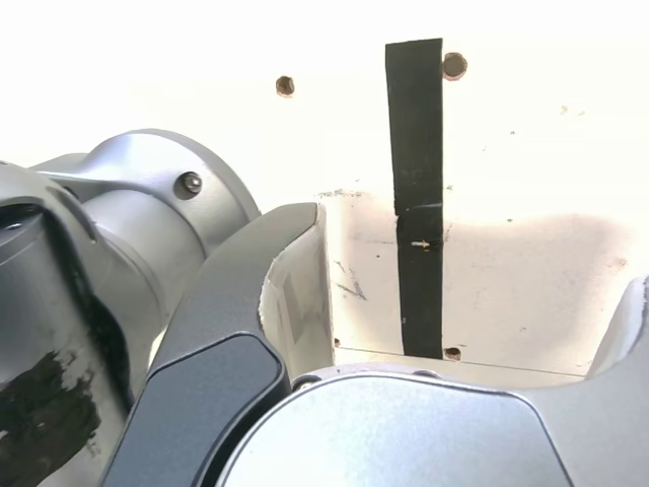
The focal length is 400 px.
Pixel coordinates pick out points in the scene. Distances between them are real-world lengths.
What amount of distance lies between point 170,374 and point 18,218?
7.0 cm

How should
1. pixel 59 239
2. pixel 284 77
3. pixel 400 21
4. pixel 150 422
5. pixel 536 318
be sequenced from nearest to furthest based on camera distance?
pixel 150 422, pixel 59 239, pixel 400 21, pixel 284 77, pixel 536 318

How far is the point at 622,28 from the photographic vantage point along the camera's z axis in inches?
4.75

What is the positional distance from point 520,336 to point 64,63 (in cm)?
24.8

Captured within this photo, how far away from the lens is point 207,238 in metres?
0.18

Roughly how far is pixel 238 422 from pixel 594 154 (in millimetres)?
147

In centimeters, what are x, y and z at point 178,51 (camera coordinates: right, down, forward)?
(-5.9, -8.0, 16.4)

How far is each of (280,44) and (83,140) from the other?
0.12m

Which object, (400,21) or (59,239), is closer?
(59,239)

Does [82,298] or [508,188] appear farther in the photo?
[508,188]

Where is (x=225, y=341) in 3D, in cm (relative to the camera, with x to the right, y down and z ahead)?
(-1.8, 1.8, 7.3)

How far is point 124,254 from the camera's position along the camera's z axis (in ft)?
0.48

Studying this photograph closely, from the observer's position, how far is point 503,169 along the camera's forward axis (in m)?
0.15

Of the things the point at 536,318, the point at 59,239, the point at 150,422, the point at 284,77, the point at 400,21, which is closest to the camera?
the point at 150,422

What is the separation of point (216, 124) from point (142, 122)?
39mm

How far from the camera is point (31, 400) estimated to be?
0.11m

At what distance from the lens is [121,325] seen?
13.9 cm

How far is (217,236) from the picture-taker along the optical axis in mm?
183

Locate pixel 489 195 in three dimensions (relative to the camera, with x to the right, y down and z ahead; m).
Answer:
(0.067, -0.019, 0.157)

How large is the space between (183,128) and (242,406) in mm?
151

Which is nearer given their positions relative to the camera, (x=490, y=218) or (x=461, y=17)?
(x=461, y=17)

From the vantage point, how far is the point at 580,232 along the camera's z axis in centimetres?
15.4

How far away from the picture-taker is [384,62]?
0.472 feet
